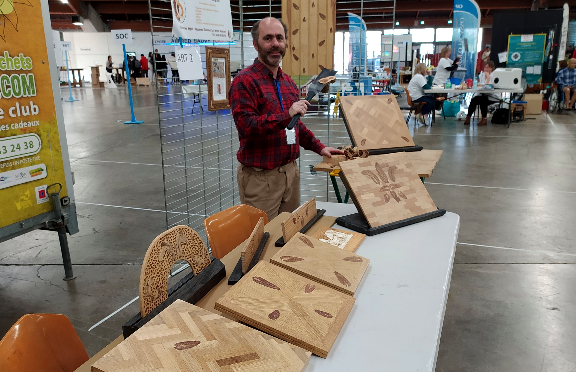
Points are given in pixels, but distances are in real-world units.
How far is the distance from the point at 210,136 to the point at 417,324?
7277mm

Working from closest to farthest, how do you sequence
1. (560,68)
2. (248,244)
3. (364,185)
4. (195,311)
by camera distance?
(195,311)
(248,244)
(364,185)
(560,68)

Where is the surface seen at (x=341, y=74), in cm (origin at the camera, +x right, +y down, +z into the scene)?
(92, -191, 768)

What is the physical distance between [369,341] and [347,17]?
20.3 m

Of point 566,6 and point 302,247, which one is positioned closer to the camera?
point 302,247

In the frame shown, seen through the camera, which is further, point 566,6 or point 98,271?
point 566,6

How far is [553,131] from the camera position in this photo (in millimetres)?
8751

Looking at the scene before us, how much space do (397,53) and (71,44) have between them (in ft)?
44.5

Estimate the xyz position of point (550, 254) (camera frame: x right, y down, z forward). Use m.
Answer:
(1.99, 0.52, 3.35)

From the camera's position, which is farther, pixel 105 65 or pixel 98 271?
pixel 105 65

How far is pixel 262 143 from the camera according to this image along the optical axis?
92.9 inches

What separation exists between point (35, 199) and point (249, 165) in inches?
49.1

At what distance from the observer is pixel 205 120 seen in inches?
288

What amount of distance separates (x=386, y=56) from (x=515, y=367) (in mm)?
18430

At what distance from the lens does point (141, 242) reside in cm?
358

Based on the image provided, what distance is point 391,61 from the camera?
16.4 meters

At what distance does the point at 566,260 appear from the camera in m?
3.24

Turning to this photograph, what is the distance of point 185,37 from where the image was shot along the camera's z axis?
8.20ft

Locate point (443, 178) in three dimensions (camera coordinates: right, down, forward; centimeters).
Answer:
(194, -9, 551)

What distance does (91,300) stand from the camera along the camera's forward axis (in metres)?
2.70

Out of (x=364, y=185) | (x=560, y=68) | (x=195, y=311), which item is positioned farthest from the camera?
(x=560, y=68)

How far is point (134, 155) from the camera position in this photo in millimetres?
6859

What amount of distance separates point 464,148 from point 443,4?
1812 cm
